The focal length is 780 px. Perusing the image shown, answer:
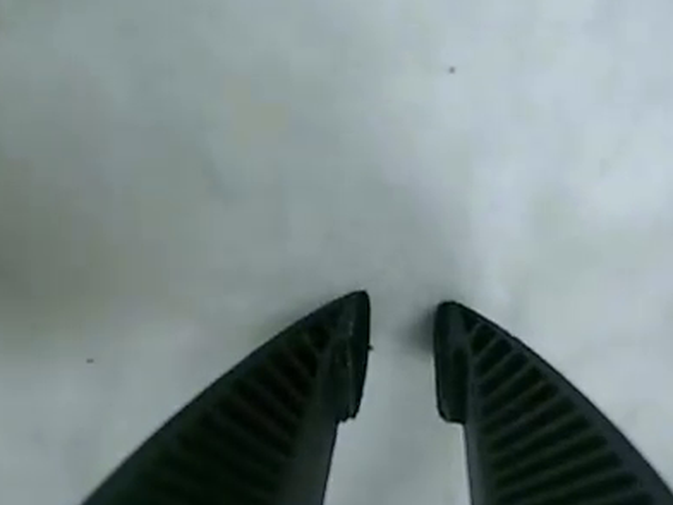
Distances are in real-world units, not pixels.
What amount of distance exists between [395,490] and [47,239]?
2.96 inches

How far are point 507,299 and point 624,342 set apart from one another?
2.2 centimetres

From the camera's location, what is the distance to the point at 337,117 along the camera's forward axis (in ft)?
0.393

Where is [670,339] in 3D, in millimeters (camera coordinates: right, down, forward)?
(57, 15, 129)

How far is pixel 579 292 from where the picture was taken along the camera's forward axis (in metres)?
0.127

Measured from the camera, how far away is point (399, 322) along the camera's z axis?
13.2 centimetres

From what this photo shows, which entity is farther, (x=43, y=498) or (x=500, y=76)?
(x=43, y=498)

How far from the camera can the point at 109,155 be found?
12.6 centimetres

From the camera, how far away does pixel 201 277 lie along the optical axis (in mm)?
132

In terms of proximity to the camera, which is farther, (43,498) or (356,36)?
(43,498)

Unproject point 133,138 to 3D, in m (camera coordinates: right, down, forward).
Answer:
(-0.031, -0.018, 0.124)

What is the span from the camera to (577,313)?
0.129m

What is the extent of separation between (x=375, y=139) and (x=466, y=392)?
0.134 ft

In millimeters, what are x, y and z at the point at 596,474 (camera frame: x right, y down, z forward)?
(31, 26, 90)

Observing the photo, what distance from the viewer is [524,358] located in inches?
4.43

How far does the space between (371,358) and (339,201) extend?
0.095 feet

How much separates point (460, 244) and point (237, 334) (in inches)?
1.62

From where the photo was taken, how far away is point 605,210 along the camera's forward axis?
122 millimetres

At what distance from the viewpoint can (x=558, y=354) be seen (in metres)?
0.132

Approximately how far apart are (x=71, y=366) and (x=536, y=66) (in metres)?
0.093
